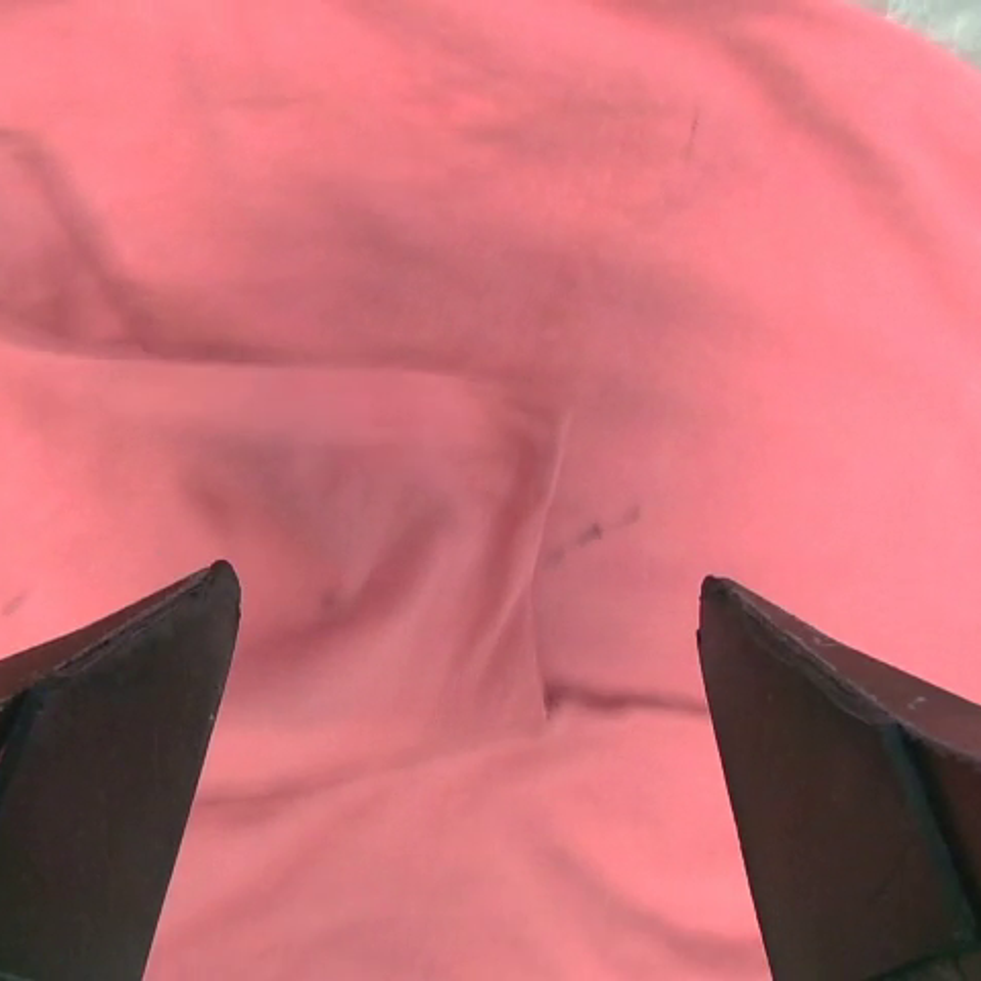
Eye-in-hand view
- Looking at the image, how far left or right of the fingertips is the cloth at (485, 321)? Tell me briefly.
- My estimate is 0.1 cm right.
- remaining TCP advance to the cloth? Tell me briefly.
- Estimated 9.9 cm.
